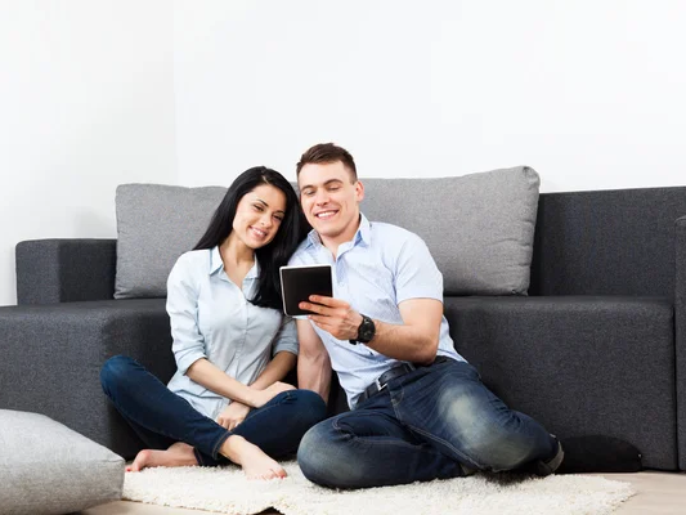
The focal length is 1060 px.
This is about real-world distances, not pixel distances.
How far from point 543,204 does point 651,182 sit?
392mm

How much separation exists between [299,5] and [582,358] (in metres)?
2.19

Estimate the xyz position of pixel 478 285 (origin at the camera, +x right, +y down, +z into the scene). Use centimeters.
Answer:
(43, 9, 337)

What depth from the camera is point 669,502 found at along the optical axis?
241 centimetres

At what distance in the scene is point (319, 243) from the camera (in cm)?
296

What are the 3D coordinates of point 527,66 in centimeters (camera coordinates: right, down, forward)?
(67, -69, 384)

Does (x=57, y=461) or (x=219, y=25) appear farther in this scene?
(x=219, y=25)

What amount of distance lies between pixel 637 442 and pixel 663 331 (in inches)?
11.9

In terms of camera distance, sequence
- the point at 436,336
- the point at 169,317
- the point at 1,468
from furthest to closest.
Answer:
the point at 169,317
the point at 436,336
the point at 1,468

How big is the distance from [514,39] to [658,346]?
1.51m

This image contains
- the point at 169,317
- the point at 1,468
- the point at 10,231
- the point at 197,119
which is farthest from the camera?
the point at 197,119

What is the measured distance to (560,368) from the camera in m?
2.88

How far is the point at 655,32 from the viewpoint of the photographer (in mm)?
3594

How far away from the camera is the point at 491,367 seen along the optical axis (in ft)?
9.80

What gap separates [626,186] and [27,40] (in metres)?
2.29

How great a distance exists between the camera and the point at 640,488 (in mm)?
2571

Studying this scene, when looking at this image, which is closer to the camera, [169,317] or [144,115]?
[169,317]

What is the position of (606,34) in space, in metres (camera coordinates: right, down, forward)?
(0.92, -0.78, 3.68)

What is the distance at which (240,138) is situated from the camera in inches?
180

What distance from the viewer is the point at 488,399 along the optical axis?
259 cm

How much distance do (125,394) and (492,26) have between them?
197 centimetres

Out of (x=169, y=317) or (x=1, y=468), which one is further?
(x=169, y=317)

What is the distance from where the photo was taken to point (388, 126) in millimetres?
4170
